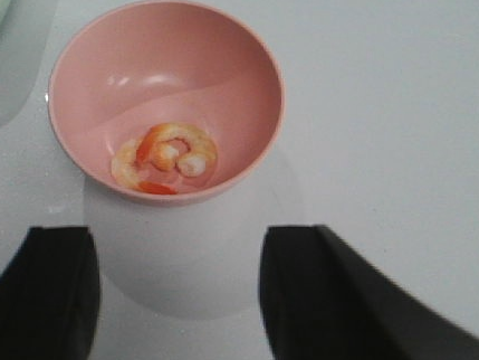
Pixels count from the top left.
**For the part of the pink bowl near 153,62 to be kept by the crop, which half of the frame should be trimmed off, right or left?**
right

**Which side, left or right, should the arm veer to avoid clipping the pink bowl near 153,62?**
right

